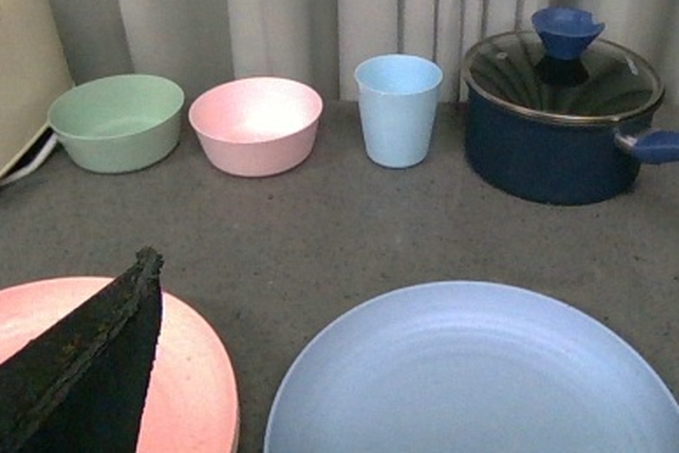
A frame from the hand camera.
Q1. Gust hitting the pink plate seen at <189, 424> on its outward-facing side: would it move left or right in the photo?
A1. Right

Q2. Suppose a toy car drives from the pink plate seen at <189, 424> straight to the photo's right side. Does it have to cross the middle of the photo?
A2. Yes

Q3. Which half, top or bottom, does the light blue plate seen at <454, 408> occupy after the frame is given a three-quarter turn clockwise?
A3. Top

